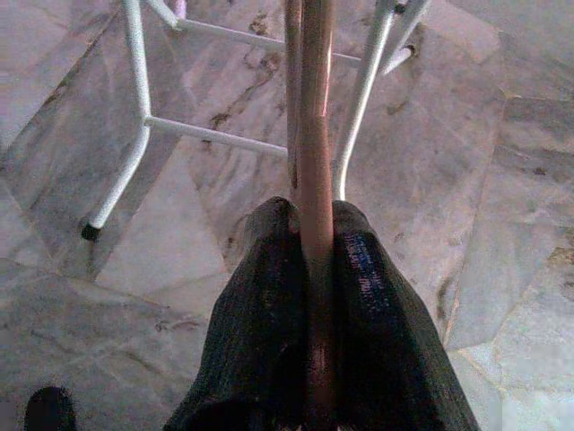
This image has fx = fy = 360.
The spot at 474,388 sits 25.0 in from the camera.
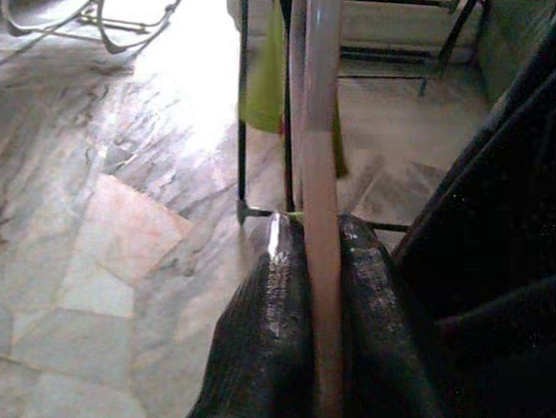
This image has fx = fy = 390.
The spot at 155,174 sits 42.0 in from the camera.
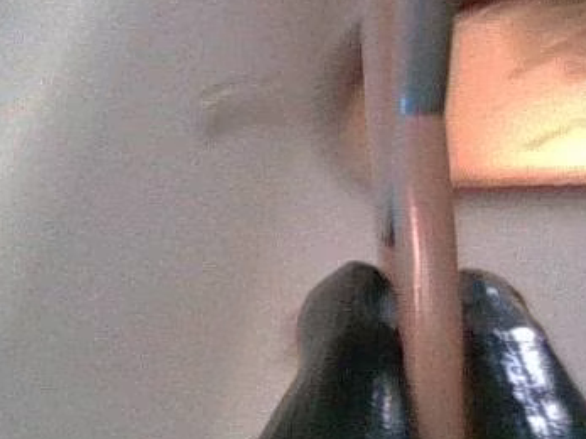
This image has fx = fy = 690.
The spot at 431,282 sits 2.7 in from the camera.
